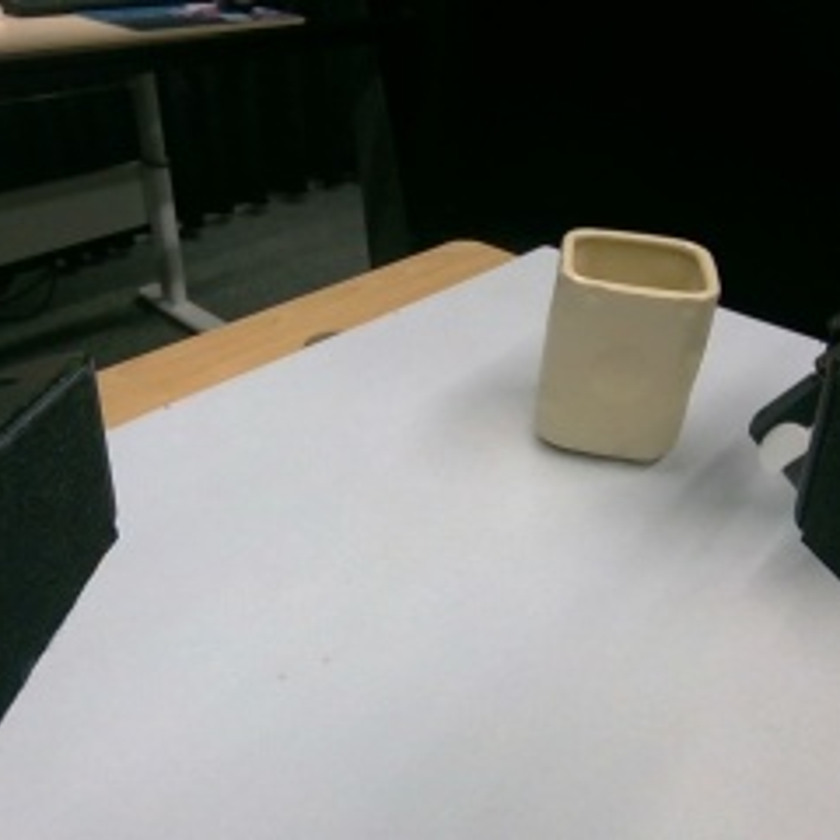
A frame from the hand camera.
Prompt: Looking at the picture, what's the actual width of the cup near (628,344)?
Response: Approx. 7.8 centimeters.

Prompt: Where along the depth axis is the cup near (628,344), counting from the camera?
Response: Approx. 38.8 centimeters.

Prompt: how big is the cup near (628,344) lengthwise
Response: Approx. 12.9 centimeters.

